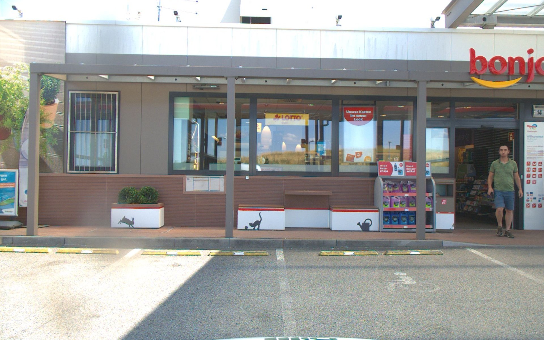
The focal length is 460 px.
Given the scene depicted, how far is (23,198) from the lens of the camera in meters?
9.67

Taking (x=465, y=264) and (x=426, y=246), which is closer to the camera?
(x=465, y=264)

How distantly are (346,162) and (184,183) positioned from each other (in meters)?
3.73

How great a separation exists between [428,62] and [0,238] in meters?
9.36

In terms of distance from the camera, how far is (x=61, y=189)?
10.0 m

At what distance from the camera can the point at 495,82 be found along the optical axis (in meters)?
8.72

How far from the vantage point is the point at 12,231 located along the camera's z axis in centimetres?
915

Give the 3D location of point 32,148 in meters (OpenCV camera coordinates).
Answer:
(-5.25, -0.38, 9.85)

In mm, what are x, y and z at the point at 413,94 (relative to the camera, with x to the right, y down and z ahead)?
(3105, -1567, 10386)

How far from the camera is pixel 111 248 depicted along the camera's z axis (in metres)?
8.17

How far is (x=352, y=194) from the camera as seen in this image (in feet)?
33.5

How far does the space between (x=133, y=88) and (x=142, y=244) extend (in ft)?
11.8

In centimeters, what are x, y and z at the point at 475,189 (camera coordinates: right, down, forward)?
(606, 63, 1393)

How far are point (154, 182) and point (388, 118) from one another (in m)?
8.60

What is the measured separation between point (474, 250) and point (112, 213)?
7.12 m

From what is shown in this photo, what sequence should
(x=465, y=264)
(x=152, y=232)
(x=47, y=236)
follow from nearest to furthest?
1. (x=465, y=264)
2. (x=47, y=236)
3. (x=152, y=232)

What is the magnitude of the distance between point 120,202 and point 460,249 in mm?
6895

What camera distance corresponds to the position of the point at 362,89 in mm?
10335

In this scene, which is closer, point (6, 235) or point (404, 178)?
point (6, 235)

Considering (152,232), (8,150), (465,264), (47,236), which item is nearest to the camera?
(465,264)

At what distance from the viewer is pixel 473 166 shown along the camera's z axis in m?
14.7

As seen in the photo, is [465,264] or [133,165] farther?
[133,165]

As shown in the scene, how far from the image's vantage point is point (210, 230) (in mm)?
9491
